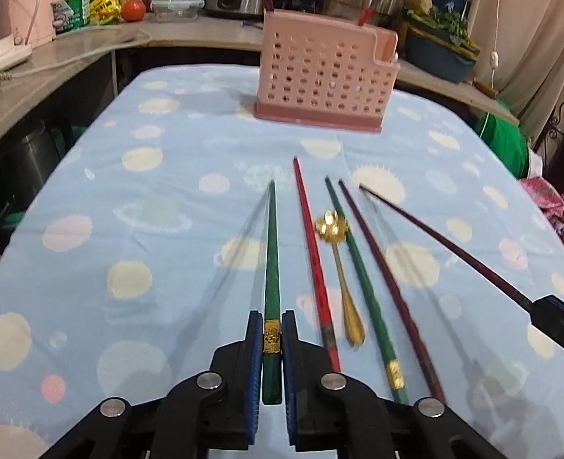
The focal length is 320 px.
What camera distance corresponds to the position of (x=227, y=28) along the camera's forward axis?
68.8 centimetres

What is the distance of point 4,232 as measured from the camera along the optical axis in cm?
39.4

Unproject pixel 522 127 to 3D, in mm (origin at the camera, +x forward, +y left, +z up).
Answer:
(1099, -1124, 478)

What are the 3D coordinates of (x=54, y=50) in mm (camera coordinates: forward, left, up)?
(411, 427, 345)

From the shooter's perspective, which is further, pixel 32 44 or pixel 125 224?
pixel 32 44

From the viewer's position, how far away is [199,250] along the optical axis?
23.7 cm

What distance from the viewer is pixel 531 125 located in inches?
41.24

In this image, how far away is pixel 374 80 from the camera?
37.7 cm

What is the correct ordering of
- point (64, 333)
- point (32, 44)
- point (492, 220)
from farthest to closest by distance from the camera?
point (32, 44)
point (492, 220)
point (64, 333)

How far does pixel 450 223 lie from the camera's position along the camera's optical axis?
0.310 m

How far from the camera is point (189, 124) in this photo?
1.220 feet

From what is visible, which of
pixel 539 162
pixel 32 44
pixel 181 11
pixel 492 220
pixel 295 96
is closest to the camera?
pixel 492 220

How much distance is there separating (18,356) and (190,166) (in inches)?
9.39

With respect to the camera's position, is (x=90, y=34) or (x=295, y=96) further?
(x=90, y=34)

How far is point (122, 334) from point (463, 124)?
2.306ft

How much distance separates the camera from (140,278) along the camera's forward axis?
0.689ft

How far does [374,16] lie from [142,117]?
2.409 feet

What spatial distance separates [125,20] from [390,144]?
837 millimetres

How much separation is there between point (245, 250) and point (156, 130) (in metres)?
0.216

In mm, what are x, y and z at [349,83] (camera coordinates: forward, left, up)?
(373, -89, 190)

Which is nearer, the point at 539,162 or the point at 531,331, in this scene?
the point at 531,331

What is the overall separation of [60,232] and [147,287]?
104mm

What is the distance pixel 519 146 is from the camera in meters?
0.875
